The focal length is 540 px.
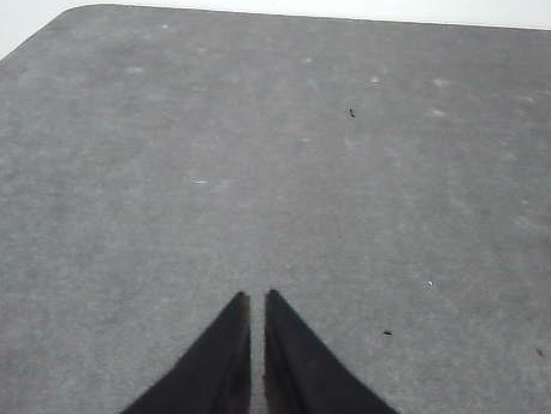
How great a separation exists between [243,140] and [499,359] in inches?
9.53

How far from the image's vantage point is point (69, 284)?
29.2 cm

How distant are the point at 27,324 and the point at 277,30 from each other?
491 millimetres

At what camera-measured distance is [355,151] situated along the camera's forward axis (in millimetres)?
427

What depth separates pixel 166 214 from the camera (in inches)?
13.64

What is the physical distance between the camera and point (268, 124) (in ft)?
1.495

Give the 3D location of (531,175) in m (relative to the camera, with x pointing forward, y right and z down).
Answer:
(0.411, 0.188, -0.024)

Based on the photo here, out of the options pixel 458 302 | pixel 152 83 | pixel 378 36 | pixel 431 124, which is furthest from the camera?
pixel 378 36

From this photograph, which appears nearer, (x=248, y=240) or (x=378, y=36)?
(x=248, y=240)

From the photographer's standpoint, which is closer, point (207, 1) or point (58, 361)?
point (58, 361)

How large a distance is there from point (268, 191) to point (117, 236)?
10.5 cm

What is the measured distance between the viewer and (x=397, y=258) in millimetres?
325

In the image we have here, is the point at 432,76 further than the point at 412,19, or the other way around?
the point at 412,19

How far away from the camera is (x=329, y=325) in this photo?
280 millimetres

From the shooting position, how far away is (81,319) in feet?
0.899

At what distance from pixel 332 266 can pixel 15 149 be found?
0.253m

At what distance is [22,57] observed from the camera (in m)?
0.548

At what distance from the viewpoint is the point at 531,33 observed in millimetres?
688

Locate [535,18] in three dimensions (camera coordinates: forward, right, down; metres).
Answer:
(0.703, 0.334, -0.242)

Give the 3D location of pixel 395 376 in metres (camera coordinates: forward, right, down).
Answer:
(0.257, 0.055, 0.077)

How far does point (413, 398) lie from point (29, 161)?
0.300 m

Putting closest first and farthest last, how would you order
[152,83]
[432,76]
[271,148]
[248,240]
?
1. [248,240]
2. [271,148]
3. [152,83]
4. [432,76]

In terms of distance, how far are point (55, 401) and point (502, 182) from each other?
321mm
